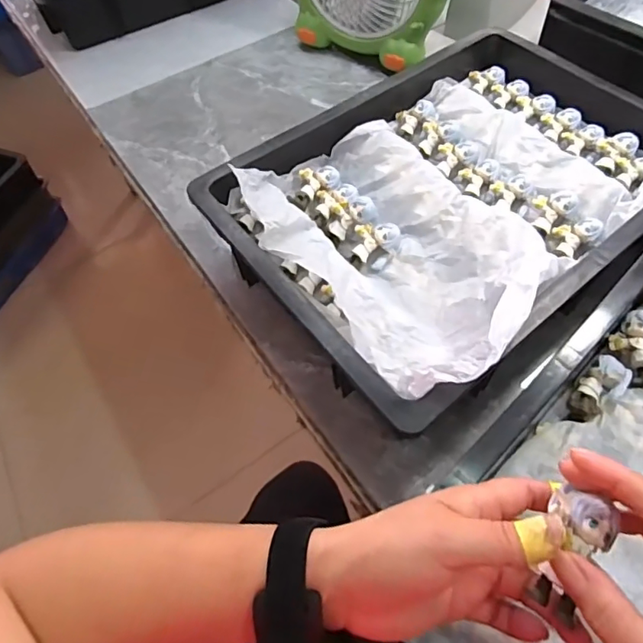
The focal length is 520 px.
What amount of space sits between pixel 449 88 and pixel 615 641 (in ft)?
1.691

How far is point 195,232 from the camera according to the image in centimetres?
57.4

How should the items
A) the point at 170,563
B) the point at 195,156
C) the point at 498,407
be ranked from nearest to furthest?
the point at 170,563 < the point at 498,407 < the point at 195,156

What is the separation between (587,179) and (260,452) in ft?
2.861

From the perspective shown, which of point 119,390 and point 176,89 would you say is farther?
point 119,390

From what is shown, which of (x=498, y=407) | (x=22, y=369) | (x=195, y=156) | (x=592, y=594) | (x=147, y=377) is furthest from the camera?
(x=147, y=377)

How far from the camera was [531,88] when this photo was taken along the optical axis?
575 millimetres

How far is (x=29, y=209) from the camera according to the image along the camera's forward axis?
165.3 cm

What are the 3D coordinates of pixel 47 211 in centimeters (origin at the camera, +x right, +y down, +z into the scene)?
(-92.8, -38.4, 172.6)

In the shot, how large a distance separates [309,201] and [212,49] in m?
0.454

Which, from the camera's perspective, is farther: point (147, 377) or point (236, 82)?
point (147, 377)

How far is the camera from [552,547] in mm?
264

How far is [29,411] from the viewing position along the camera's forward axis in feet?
5.542

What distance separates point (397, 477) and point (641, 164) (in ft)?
1.316

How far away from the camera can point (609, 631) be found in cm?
25.2

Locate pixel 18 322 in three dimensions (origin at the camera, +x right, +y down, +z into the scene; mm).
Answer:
(-938, -11, 1638)

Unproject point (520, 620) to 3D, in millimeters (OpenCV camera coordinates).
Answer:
(107, 156, 305)

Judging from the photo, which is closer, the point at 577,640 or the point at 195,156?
the point at 577,640

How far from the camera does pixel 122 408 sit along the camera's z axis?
1.795m

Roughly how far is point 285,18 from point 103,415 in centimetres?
142.9

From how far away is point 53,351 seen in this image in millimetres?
1657

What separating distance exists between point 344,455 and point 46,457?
1592 millimetres

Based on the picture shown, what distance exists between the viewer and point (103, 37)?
2.491ft
